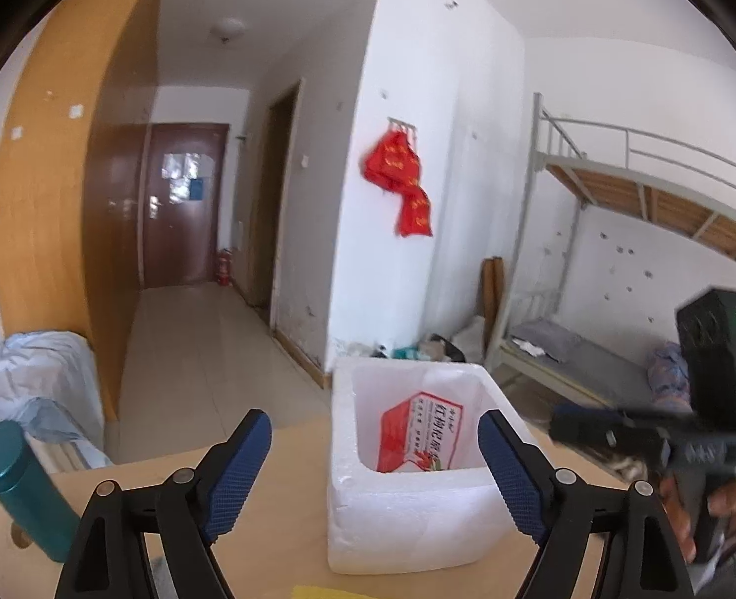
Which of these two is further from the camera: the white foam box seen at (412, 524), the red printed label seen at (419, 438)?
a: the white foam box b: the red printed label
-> b
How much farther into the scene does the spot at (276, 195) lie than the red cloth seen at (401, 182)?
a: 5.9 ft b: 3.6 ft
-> b
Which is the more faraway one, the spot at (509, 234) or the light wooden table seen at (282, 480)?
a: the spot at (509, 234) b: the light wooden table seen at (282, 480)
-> a
